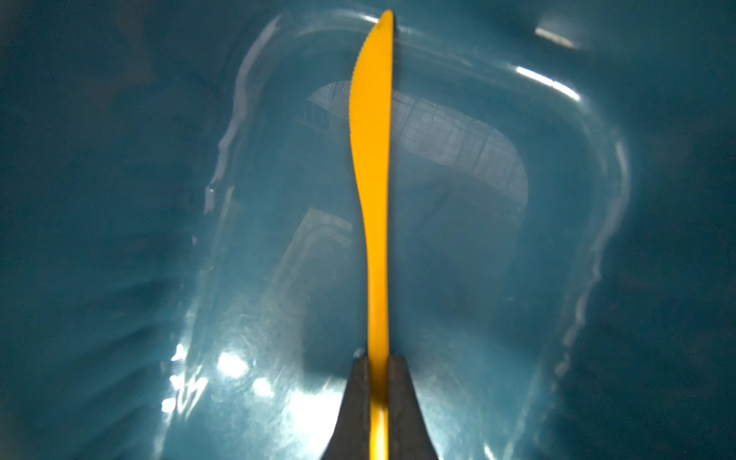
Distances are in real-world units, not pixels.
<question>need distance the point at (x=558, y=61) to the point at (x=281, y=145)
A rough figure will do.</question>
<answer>9 centimetres.</answer>
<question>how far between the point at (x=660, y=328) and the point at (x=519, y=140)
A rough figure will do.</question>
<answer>6 centimetres.</answer>
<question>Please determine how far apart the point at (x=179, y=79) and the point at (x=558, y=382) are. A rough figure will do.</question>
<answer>15 centimetres.</answer>
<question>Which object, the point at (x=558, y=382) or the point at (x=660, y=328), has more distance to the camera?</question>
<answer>The point at (x=558, y=382).</answer>
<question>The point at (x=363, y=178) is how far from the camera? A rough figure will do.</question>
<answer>9 centimetres.</answer>
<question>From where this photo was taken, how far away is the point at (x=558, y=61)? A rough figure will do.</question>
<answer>8 centimetres.</answer>
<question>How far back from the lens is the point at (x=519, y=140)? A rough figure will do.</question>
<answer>9 centimetres.</answer>
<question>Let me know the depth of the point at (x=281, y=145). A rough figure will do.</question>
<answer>9 centimetres.</answer>
